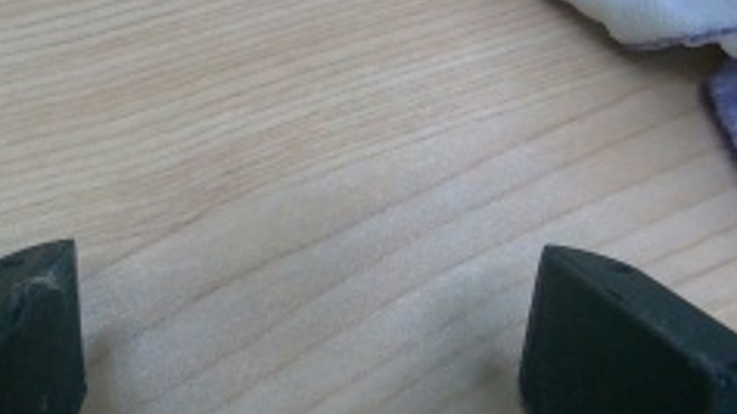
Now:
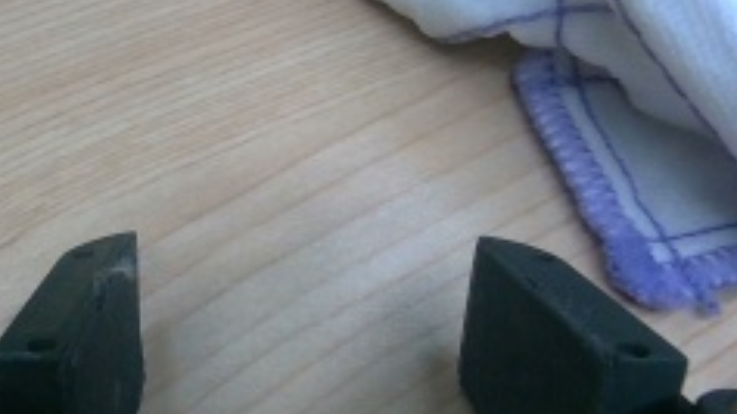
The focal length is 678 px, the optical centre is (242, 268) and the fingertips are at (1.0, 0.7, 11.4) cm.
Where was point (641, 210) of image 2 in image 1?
out of view
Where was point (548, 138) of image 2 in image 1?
out of view
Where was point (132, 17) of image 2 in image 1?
[305, 0]
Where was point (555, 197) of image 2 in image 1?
out of view
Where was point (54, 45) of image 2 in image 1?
[229, 23]
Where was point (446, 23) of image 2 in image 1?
[647, 29]
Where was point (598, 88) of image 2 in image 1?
out of view
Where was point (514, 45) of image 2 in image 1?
[720, 56]
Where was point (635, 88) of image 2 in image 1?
out of view
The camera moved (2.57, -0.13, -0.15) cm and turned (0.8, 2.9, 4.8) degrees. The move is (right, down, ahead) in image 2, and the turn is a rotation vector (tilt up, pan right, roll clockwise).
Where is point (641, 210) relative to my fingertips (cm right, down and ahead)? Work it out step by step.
In image 1: out of view, so can't triangulate
Depth by eye ≈ 12.0 cm
Right of the camera = (x - centre x) × depth / focal length = (641 - 242) × 12.0 / 678 = 7.1 cm
Down from the camera = (y - centre y) × depth / focal length = (210 - 268) × 12.0 / 678 = -1.0 cm
From the fingertips = (right, down, depth) - fingertips = (7.1, -1.0, 12.0) - (1.0, 0.7, 11.4) = (6.1, -1.7, 0.6) cm
Between the fingers? no
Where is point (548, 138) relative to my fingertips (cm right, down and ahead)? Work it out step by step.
In image 1: out of view, so can't triangulate
Depth by eye ≈ 12.7 cm
Right of the camera = (x - centre x) × depth / focal length = (548 - 242) × 12.7 / 678 = 5.7 cm
Down from the camera = (y - centre y) × depth / focal length = (138 - 268) × 12.7 / 678 = -2.4 cm
From the fingertips = (right, down, depth) - fingertips = (5.7, -2.4, 12.7) - (1.0, 0.7, 11.4) = (4.7, -3.1, 1.3) cm
Between the fingers? no
